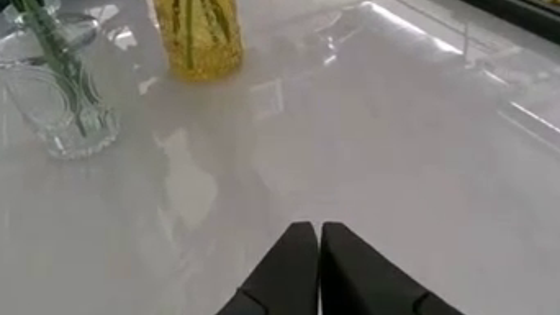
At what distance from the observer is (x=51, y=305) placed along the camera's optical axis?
23.7cm

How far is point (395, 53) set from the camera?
0.42 m

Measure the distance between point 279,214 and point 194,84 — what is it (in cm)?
17.1

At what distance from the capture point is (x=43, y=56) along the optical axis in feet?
1.00

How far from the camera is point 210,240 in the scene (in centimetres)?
26.5

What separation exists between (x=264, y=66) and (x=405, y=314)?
1.208 feet

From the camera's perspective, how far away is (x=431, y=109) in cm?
34.5

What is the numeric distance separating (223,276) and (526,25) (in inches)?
13.23

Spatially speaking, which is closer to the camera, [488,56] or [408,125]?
[408,125]

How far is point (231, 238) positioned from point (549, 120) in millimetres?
205

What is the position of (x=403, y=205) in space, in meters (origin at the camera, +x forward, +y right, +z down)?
(0.271, 0.063, 0.025)

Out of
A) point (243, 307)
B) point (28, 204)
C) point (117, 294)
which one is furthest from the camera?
point (28, 204)

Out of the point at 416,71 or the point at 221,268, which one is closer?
the point at 221,268

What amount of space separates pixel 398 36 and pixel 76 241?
0.995 ft

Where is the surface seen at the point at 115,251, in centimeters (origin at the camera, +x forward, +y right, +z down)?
(26.4, -8.4, 4.8)

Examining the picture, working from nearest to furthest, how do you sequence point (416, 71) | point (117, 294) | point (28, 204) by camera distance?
point (117, 294) → point (28, 204) → point (416, 71)

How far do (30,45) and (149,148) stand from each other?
9.4 centimetres

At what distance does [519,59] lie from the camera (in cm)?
38.7

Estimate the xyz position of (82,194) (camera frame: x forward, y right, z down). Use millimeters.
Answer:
(305, -116, 22)

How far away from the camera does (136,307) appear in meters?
0.23

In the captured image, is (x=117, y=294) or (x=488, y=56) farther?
(x=488, y=56)

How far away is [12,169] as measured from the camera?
0.33m

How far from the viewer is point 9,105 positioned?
0.41 metres
